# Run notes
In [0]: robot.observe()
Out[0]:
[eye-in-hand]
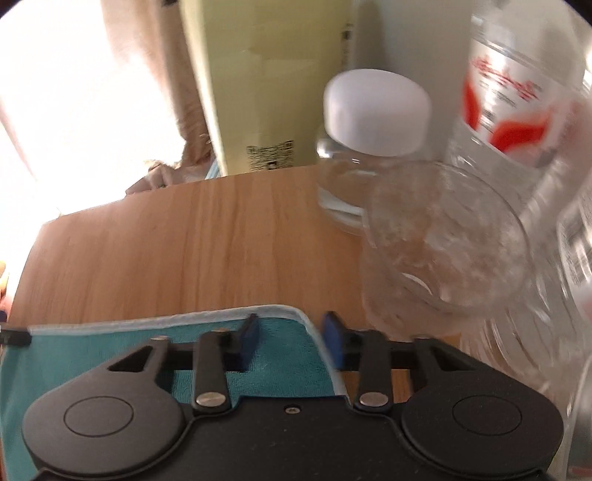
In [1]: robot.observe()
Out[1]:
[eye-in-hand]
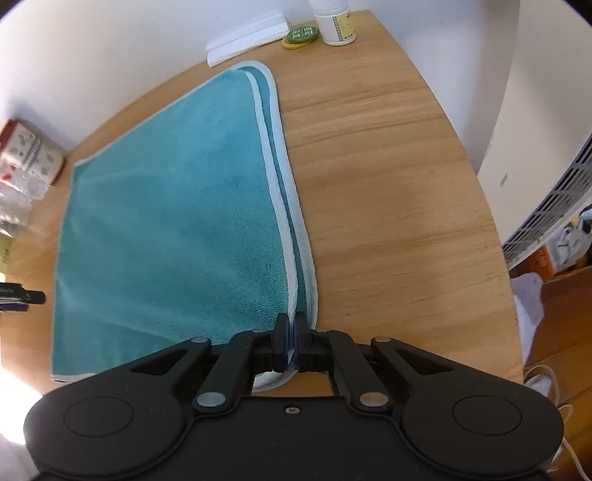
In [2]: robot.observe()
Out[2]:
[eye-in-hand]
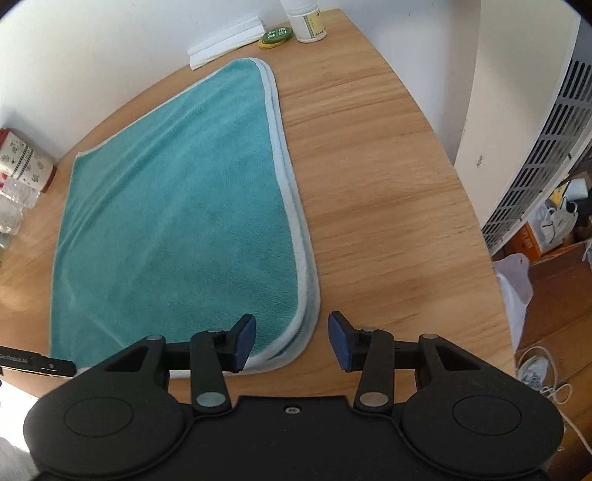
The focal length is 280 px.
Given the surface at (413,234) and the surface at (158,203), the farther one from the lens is the surface at (158,203).
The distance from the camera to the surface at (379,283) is 6.4 inches.
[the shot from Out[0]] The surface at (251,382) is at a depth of 6.5 inches.
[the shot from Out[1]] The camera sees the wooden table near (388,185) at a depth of 7.1 inches.
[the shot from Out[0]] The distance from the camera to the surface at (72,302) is 8.0 inches.
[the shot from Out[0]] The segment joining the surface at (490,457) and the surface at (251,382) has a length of 6.1 inches.
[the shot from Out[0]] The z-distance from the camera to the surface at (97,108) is 19.7 inches.
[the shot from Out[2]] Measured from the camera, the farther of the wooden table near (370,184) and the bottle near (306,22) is the bottle.
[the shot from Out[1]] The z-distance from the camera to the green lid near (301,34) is 9.9 inches.
